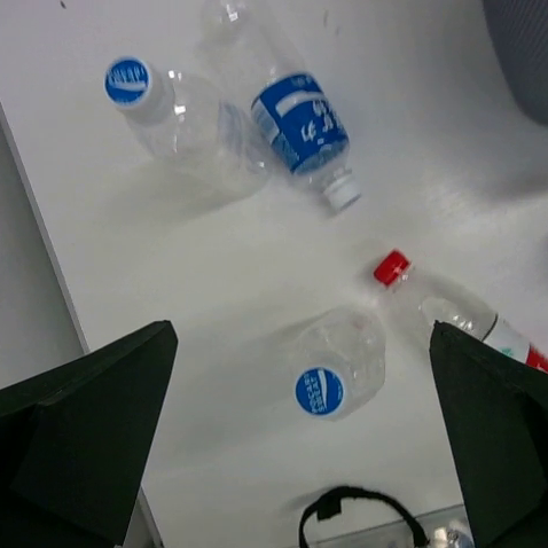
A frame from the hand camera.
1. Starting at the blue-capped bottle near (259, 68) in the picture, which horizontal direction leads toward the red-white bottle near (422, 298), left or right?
right
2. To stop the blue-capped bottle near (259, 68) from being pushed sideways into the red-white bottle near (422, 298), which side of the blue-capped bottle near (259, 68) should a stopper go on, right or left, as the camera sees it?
right
